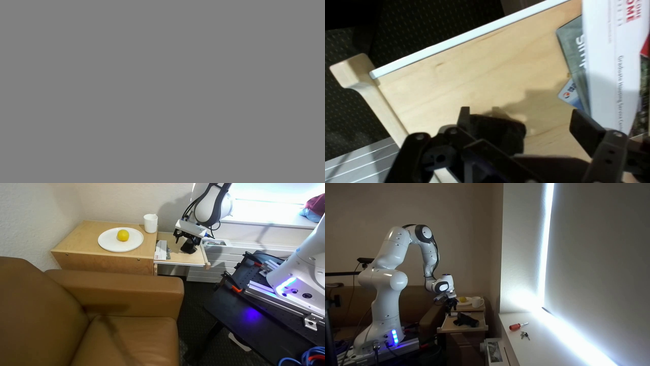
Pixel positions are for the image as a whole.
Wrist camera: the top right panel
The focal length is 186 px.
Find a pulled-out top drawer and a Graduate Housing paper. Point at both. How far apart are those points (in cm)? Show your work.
Pulled-out top drawer: pixel (477, 76), depth ≈ 22.0 cm
Graduate Housing paper: pixel (611, 63), depth ≈ 21.7 cm
Difference in the image plane ≈ 15.7 cm
Depth difference = 22.0 − 21.7 = 0.3 cm
Distance = √(difference in the image plane² + depth difference²) = √(15.7² + 0.3²) = 15.7 cm
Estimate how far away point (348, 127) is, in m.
0.958
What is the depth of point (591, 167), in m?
0.077
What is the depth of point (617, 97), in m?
0.237
